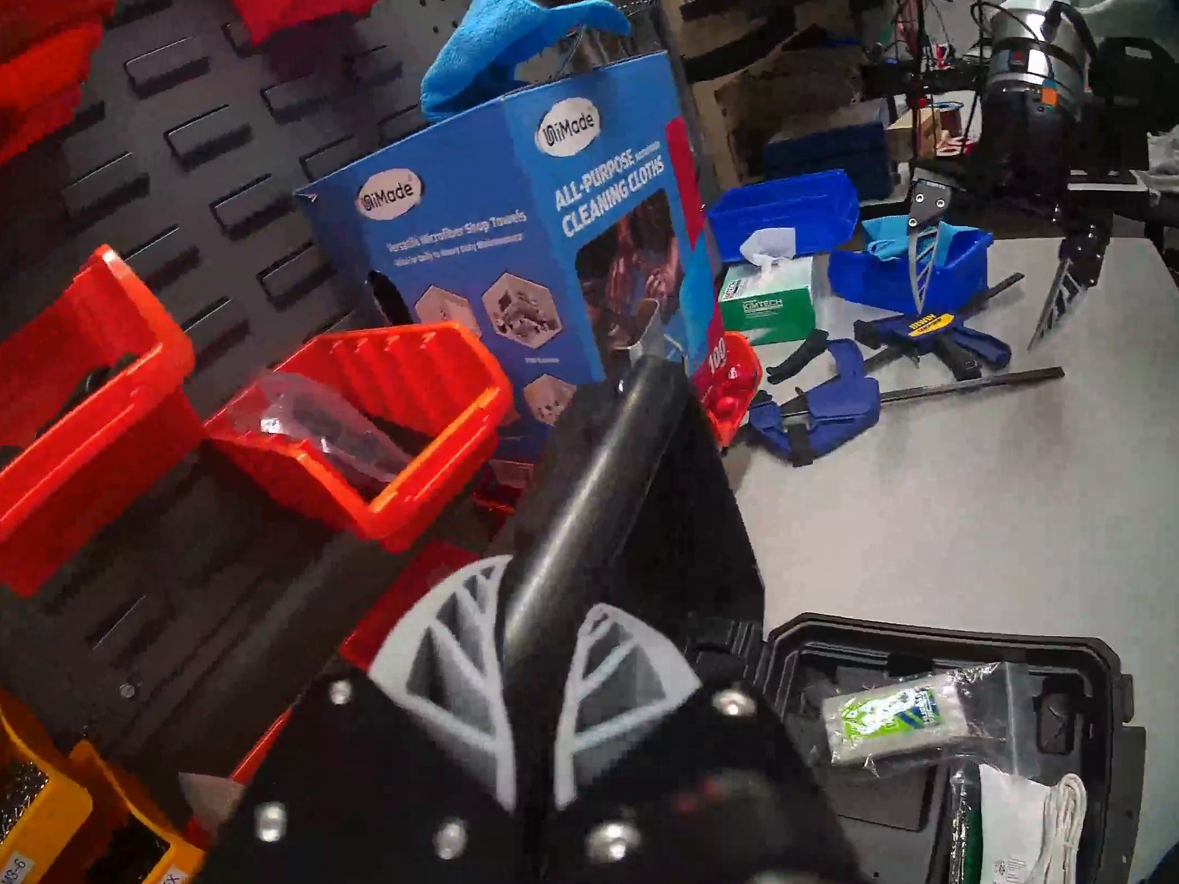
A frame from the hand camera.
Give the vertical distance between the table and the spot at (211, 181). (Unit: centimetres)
43.9
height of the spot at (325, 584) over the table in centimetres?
19.0
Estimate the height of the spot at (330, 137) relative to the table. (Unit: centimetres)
43.0
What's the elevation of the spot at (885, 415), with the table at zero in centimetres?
0.0
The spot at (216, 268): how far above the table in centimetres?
39.4
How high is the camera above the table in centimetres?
39.3
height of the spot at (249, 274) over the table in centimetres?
38.1
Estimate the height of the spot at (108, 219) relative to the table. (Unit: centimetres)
45.0
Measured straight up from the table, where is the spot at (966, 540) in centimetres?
0.0
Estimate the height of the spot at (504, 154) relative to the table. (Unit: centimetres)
37.6
